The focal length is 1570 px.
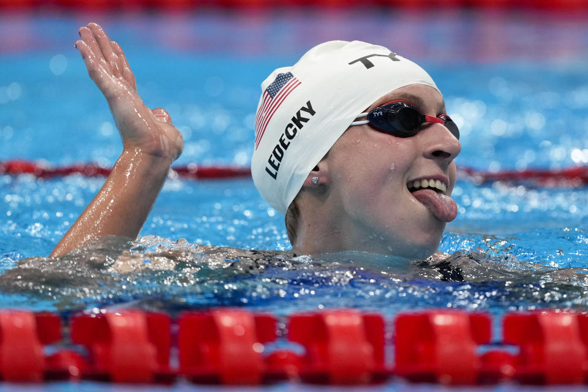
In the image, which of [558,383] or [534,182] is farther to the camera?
[534,182]

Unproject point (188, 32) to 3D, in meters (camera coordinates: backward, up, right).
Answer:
(-19.30, 2.02, -1.30)

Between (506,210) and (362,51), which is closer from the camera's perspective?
(362,51)

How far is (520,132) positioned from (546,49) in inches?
256

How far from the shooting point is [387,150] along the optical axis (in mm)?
4508

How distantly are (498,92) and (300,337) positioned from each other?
9402 millimetres

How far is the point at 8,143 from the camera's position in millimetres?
10109

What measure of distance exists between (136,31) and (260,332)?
15.4 m

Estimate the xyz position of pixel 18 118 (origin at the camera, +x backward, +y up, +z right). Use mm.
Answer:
(-11187, 553, -1969)

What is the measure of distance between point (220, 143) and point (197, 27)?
388 inches

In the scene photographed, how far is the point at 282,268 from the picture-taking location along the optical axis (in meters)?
4.67

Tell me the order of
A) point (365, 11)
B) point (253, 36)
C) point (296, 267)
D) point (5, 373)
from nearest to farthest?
point (5, 373)
point (296, 267)
point (253, 36)
point (365, 11)

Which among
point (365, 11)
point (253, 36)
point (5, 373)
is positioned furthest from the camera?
point (365, 11)

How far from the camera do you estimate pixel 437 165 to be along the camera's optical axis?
4551 millimetres

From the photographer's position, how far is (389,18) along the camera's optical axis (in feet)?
69.5

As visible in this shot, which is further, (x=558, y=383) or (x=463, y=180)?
(x=463, y=180)

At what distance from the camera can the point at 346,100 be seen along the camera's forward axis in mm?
4754

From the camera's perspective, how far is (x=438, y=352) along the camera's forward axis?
367cm

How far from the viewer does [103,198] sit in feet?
14.9

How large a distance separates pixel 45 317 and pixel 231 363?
1.71ft

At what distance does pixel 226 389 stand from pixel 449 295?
993 millimetres

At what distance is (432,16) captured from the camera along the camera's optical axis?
21.9 metres

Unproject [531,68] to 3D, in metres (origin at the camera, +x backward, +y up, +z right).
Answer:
(-14.92, 1.22, 2.27)
